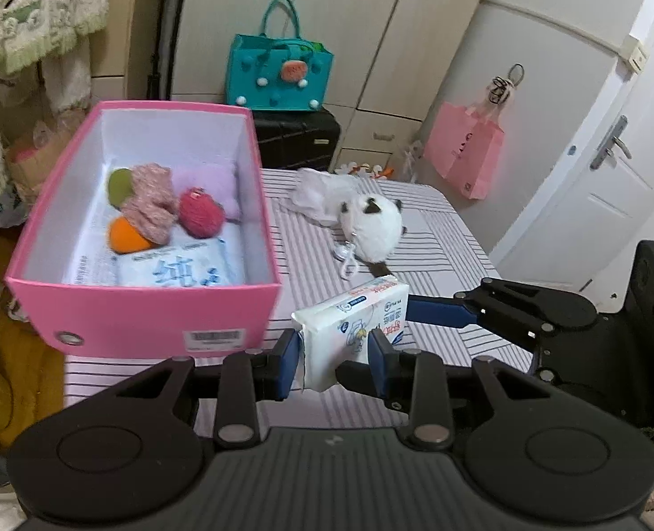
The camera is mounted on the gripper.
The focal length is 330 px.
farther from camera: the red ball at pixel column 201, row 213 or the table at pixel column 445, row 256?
table

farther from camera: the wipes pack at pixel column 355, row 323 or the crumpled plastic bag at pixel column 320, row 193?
crumpled plastic bag

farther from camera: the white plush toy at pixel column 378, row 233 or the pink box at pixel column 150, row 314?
white plush toy

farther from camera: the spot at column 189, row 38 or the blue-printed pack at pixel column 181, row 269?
spot at column 189, row 38

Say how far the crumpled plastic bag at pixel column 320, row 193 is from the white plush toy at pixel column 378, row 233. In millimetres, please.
95

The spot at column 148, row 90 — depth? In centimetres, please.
106.0

